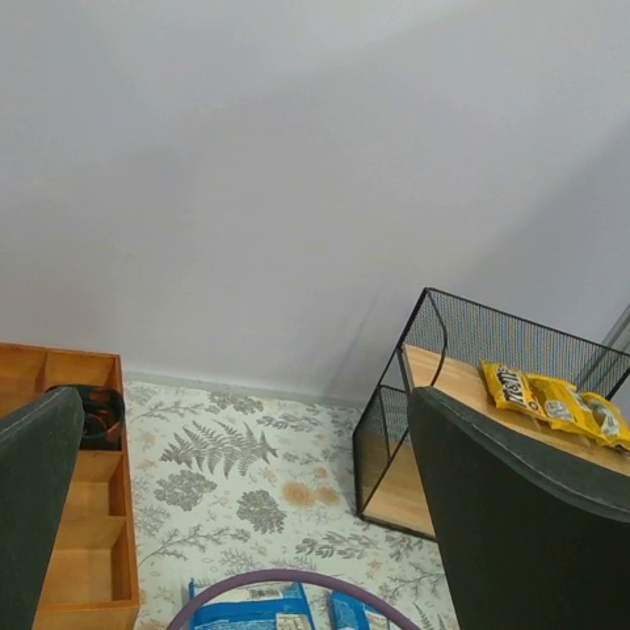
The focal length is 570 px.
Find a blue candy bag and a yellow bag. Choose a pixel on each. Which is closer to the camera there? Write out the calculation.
Blue candy bag: at (259, 607), depth ≈ 51.1 cm
Yellow bag: at (618, 439), depth ≈ 62.8 cm
Depths: 51.1 < 62.8
Closer to the camera: blue candy bag
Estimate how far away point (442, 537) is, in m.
0.12
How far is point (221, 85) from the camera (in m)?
0.62
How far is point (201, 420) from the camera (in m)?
0.74
